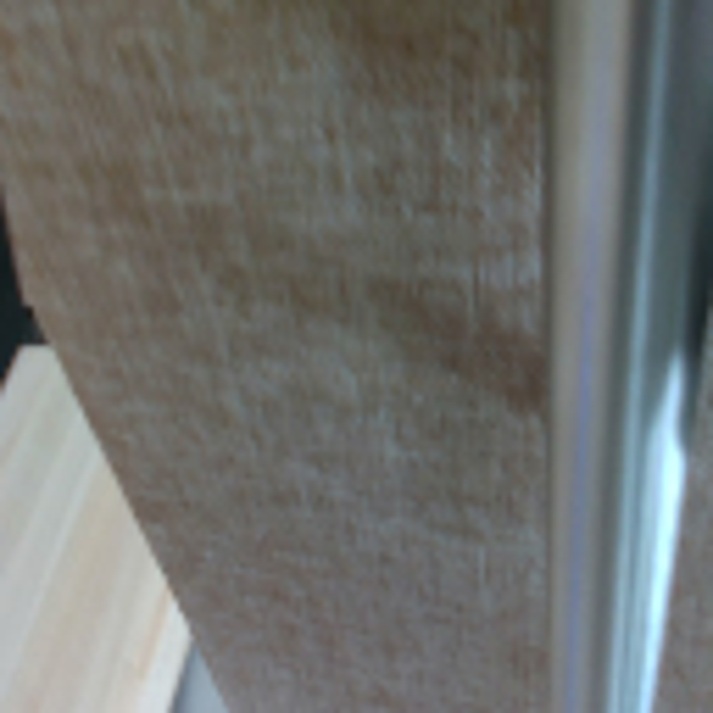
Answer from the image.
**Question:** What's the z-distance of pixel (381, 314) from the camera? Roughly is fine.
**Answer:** 10 cm

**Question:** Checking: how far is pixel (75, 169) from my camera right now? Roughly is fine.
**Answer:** 10 cm

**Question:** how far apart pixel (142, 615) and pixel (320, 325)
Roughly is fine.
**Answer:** 49 cm

